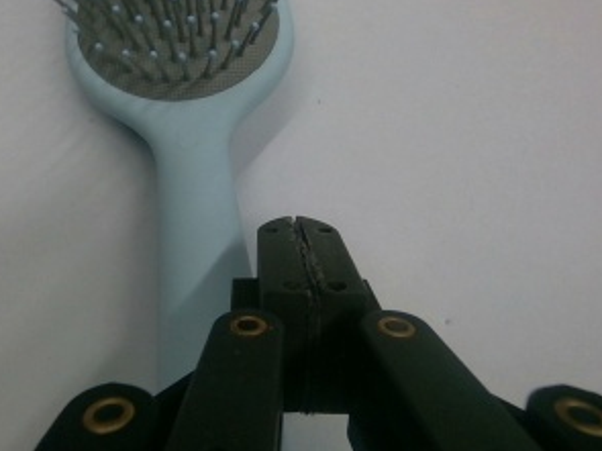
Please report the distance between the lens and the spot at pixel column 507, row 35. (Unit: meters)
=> Somewhere near 0.180 m.
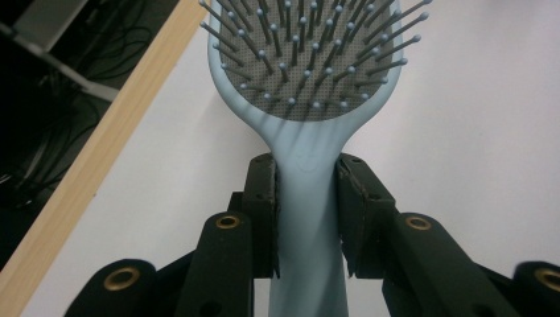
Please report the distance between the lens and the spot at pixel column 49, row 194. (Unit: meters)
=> Somewhere near 1.325 m.
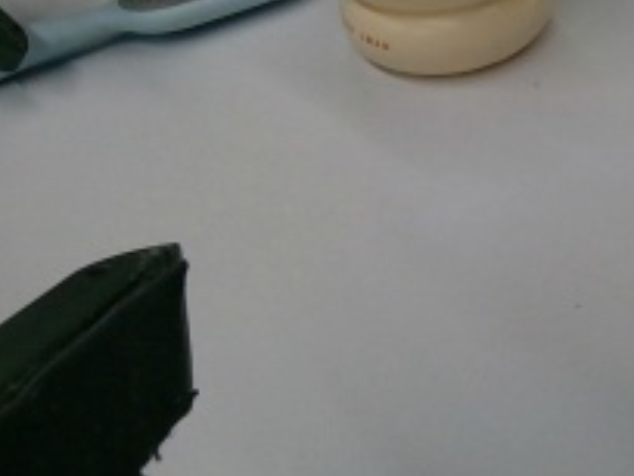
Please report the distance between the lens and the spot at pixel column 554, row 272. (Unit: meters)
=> Somewhere near 0.214 m.
